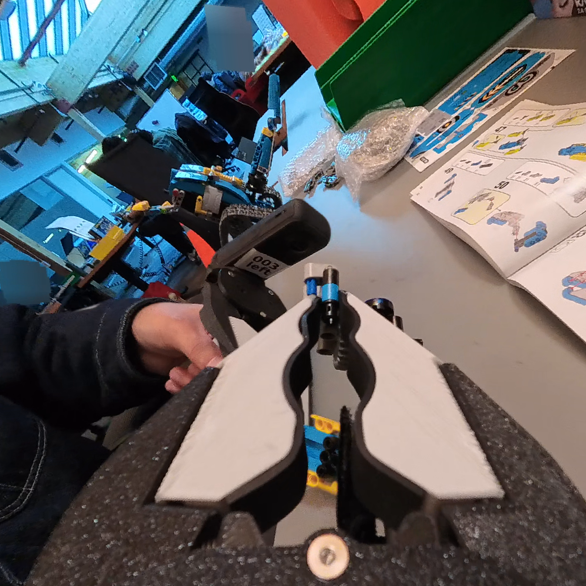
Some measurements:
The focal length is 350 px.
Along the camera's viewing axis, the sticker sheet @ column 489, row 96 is 38.9 cm out.
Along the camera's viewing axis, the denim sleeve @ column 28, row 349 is 40.7 cm out.
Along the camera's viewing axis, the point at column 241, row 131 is 324.2 cm out.
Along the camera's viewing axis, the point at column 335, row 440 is 19.4 cm out.
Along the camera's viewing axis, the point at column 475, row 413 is 7.3 cm out.
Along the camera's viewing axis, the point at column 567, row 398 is 14.6 cm out.
